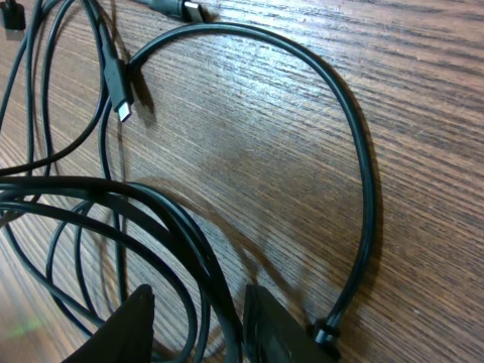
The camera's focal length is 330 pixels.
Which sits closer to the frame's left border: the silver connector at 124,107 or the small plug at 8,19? the small plug
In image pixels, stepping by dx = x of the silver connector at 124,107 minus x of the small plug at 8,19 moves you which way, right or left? right
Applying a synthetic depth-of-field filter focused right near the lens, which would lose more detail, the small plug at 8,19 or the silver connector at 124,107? the small plug
